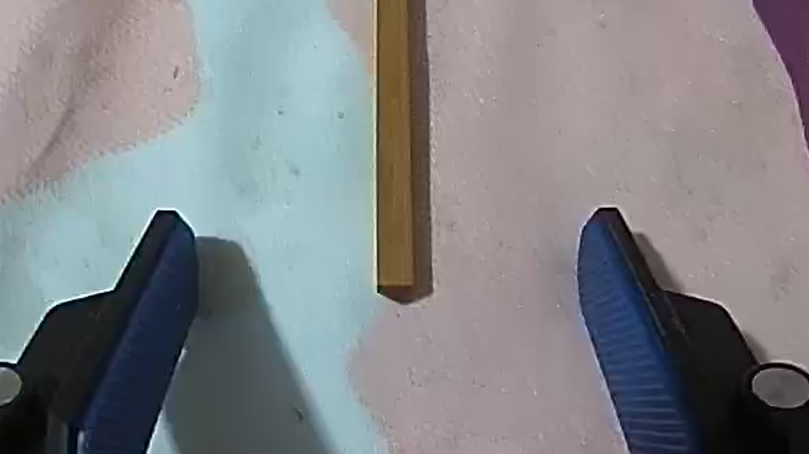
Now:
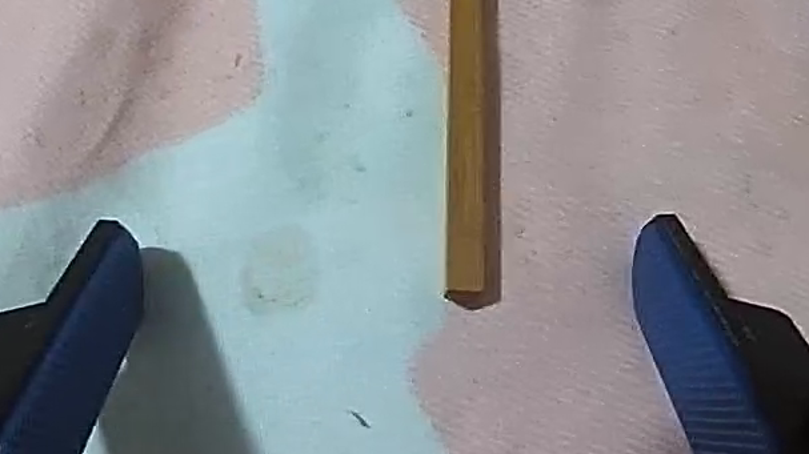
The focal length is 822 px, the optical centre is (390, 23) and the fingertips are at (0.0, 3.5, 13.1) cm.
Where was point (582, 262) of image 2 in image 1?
[516, 254]
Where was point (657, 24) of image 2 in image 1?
[587, 18]
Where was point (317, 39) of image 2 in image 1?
[251, 48]
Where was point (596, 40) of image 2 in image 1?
[525, 36]
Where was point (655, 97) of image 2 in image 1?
[585, 90]
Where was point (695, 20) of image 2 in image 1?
[625, 12]
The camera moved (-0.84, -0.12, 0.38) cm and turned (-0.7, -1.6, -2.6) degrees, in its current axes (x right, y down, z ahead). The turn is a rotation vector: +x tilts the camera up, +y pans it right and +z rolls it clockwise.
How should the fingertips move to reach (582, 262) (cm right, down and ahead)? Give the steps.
Same point in image 1: (516, 254)
Lens distortion: too large to triangulate
Depth by eye ≈ 12.0 cm
Right of the camera ≈ 2.9 cm
Down from the camera ≈ 3.7 cm
Offset = (right, down, depth) - fingertips = (2.9, 3.7, 12.0) - (0.0, 3.5, 13.1) = (2.9, 0.2, -1.1) cm
Between the fingers? maybe
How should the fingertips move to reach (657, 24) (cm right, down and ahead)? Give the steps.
Same point in image 1: (587, 18)
Lens distortion: too large to triangulate
Depth by eye ≈ 14.4 cm
Right of the camera ≈ 4.9 cm
Down from the camera ≈ 0.0 cm
Offset = (right, down, depth) - fingertips = (4.9, 0.0, 14.4) - (0.0, 3.5, 13.1) = (4.9, -3.5, 1.3) cm
Between the fingers? no
